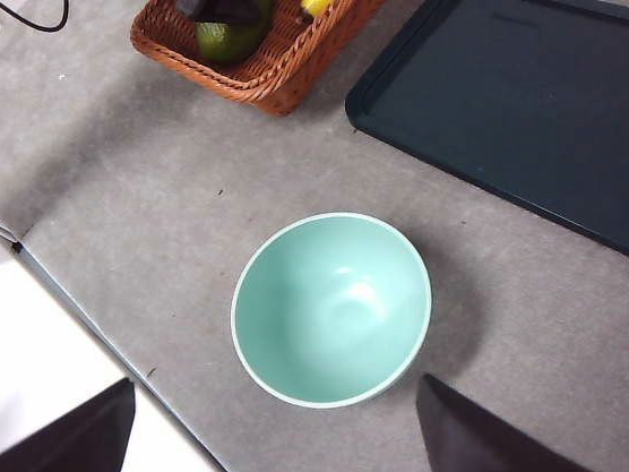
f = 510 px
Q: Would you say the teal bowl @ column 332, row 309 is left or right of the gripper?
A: right
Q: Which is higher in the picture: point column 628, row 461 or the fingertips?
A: The fingertips
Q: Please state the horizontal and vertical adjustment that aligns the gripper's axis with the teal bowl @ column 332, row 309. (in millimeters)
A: right by 38; down by 79
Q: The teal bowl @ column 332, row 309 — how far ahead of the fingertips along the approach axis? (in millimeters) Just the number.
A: 211
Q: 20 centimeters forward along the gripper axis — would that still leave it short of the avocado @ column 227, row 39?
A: Yes
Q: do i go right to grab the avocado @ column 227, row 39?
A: No
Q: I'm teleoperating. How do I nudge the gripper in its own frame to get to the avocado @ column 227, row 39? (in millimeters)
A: left by 42; up by 99; forward by 390
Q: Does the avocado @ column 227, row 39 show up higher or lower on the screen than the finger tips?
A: Higher
